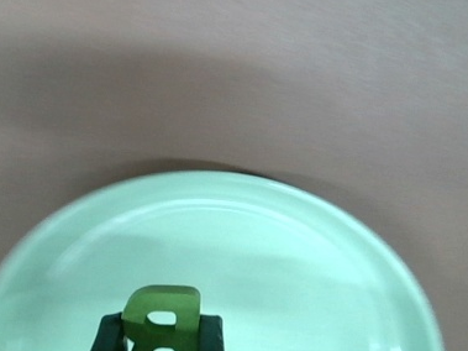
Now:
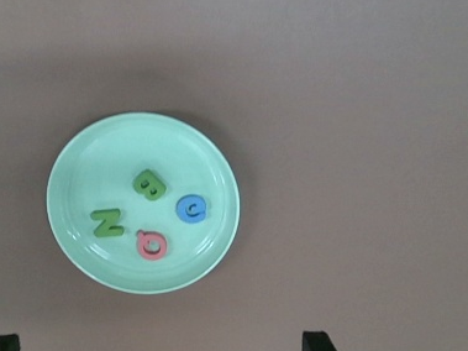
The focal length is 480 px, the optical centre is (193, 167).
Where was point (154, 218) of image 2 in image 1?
out of view
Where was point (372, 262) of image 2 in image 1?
out of view
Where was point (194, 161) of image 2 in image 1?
[337, 302]
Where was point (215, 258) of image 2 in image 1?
out of view
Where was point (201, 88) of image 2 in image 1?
[399, 140]
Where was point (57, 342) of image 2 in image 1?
out of view
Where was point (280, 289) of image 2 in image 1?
out of view
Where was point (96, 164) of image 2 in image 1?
[108, 267]
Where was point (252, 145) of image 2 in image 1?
out of view
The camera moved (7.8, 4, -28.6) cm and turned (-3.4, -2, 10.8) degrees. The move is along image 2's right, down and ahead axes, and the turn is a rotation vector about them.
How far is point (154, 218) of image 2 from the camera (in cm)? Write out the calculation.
Same point in image 1: out of view, so can't triangulate
Depth ≈ 51.7 cm
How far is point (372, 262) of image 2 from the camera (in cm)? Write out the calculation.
Same point in image 1: out of view, so can't triangulate
Depth ≈ 52.6 cm
